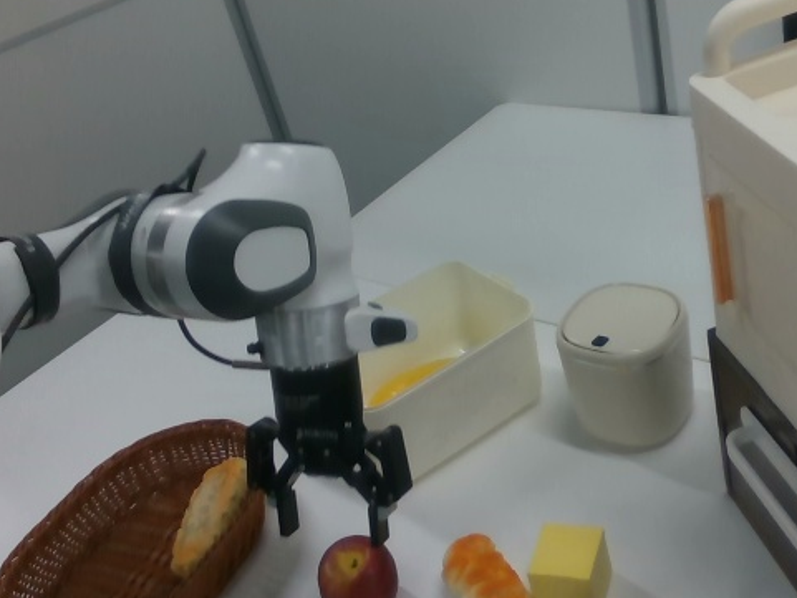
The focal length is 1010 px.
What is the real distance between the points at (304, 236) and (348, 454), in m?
0.201
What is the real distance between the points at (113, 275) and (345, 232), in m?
0.181
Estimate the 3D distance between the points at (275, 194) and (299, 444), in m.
0.225
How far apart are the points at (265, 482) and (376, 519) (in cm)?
11.2
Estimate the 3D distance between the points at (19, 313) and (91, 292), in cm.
6.7
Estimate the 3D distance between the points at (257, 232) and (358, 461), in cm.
24.9
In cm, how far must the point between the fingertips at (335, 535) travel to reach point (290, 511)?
4.8
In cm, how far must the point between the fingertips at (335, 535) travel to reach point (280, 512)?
5.3
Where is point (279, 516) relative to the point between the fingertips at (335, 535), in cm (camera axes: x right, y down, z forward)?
-5.1, -1.6, 0.5
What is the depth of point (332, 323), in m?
0.809
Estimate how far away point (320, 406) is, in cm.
82.4
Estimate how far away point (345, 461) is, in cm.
84.9
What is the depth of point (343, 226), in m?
0.812
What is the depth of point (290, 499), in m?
0.901
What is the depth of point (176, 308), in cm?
74.4
